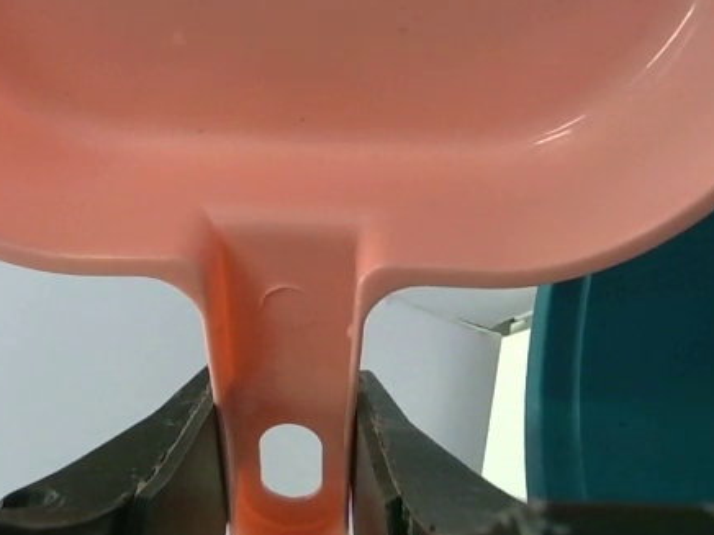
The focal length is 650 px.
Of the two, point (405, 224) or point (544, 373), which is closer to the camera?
point (405, 224)

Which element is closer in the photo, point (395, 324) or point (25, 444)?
point (25, 444)

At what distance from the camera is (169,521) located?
80 mm

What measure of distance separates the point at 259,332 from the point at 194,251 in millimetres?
20

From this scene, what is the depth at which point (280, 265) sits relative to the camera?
104mm

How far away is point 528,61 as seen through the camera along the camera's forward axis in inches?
4.37

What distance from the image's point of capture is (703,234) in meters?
0.152

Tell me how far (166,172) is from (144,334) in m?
0.541

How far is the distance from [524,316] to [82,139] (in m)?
0.620

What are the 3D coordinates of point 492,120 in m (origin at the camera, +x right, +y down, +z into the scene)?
(0.023, -0.026, 0.116)

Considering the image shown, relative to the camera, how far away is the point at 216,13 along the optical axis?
0.106 m

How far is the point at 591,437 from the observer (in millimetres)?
141

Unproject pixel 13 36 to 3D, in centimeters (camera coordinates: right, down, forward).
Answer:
(-5.8, -3.9, 10.6)

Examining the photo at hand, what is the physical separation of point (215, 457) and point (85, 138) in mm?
62

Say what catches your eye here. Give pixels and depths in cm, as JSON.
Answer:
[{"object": "pink dustpan", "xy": [285, 103], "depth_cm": 11.4}, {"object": "teal bin", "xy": [686, 332], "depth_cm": 15.0}]

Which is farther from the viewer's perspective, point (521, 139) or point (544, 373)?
point (544, 373)

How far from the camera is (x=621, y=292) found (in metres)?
0.151

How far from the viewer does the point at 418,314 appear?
0.735 m
